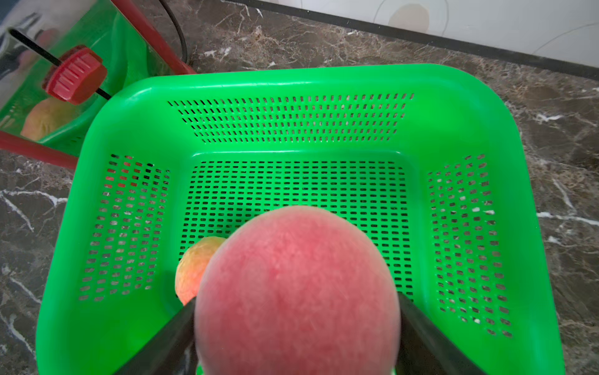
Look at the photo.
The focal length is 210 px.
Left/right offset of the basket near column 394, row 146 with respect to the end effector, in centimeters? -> Should be 11.4 centimeters to the right.
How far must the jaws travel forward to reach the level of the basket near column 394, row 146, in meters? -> The basket near column 394, row 146 is 0.187 meters ahead.
